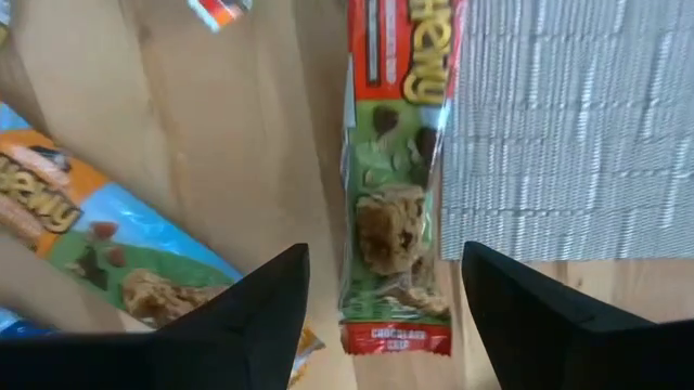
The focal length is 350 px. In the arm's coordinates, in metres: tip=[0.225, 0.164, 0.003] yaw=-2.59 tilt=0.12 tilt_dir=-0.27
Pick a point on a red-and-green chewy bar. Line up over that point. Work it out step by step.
Red-and-green chewy bar: pixel (396, 206)
Where the gripper would land: (387, 256)
Gap right in the image ~ 0.002 m
Gap up in the image ~ 0.019 m
Image right, in the arm's axes = (cos(yaw), sin(yaw)) = (cos(-2.59), sin(-2.59)) = (-0.852, -0.524)
Image up, in the arm's axes = (-sin(yaw), cos(yaw)) = (0.524, -0.852)
Move = gap right * image right + gap up * image up = 0.002 * (-0.852, -0.524) + 0.019 * (0.524, -0.852) = (0.008, -0.017) m
New position = tip + move = (0.225, 0.164) + (0.008, -0.017) = (0.233, 0.147) m
Distance to move = sqrt(0.008**2 + (-0.017)**2) = 0.019 m
Already lined up (within 0.02 m)? 0.019 < 0.02, so yes
